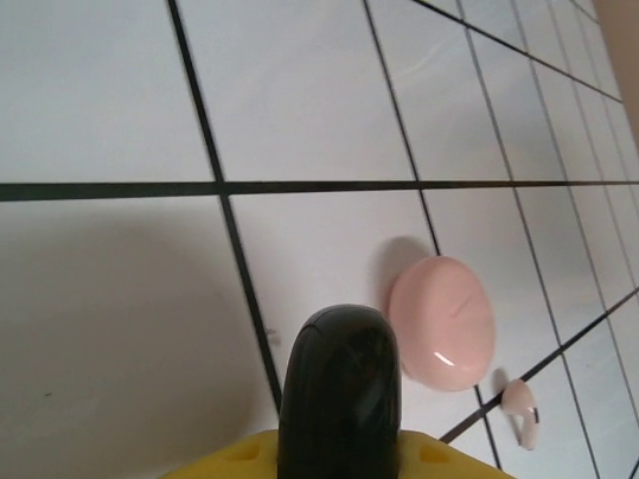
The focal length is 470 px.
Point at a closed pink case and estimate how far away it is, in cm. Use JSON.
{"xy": [441, 323], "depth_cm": 15.6}
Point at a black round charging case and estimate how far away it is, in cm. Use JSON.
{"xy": [340, 439], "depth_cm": 7.2}
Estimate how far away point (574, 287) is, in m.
0.306
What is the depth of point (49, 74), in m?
0.105
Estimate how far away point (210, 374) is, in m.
0.116
